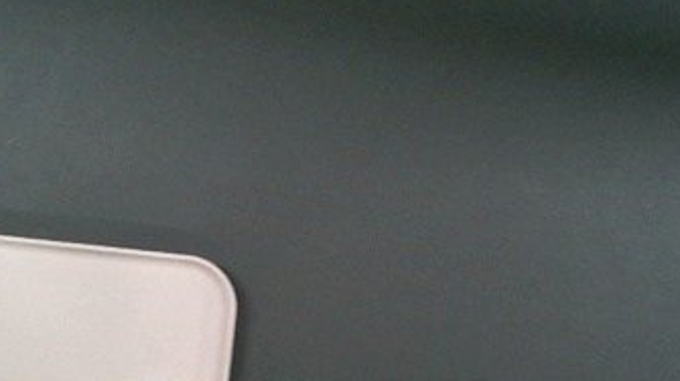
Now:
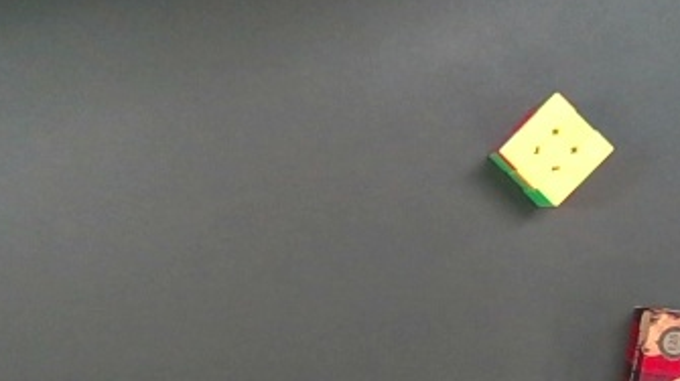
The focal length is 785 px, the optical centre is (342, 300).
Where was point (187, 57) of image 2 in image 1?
[615, 155]
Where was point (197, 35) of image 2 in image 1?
[634, 137]
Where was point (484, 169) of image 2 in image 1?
out of view
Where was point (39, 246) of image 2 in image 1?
[380, 289]
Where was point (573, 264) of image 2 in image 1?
out of view
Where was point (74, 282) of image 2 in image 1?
[402, 342]
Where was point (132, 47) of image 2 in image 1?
[562, 124]
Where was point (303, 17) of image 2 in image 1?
out of view
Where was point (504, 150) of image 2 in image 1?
out of view
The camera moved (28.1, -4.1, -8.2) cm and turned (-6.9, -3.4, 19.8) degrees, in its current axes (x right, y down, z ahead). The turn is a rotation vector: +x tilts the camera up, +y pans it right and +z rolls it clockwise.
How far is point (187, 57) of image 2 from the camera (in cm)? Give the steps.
Match in image 1: (615, 155)
Lens distortion: small
Corrected for the turn = (615, 155) rotated by (6.9, 3.4, -19.8) degrees = (592, -46)
Shift in x = 592 - 187 = 405 px
Pixels from centre = 592 - 342 = 250 px
Depth = (focal length * move right - pixels from centre * move ahead) / shift = (785 * 28.1 - 250 * (-8.2)) / 405 = (22058.5 - (-2050)) / 405 = 24108.5 / 405 = 59.5 cm
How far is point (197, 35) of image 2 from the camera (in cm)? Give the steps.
Match in image 1: (634, 137)
Lens distortion: small
Corrected for the turn = (634, 137) rotated by (6.9, 3.4, -19.8) degrees = (606, -73)
Shift in x = 606 - 197 = 409 px
Pixels from centre = 606 - 342 = 264 px
Depth = (focal length * move right - pixels from centre * move ahead) / shift = (785 * 28.1 - 264 * (-8.2)) / 409 = (22058.5 - (-2164.8)) / 409 = 24223.3 / 409 = 59.2 cm
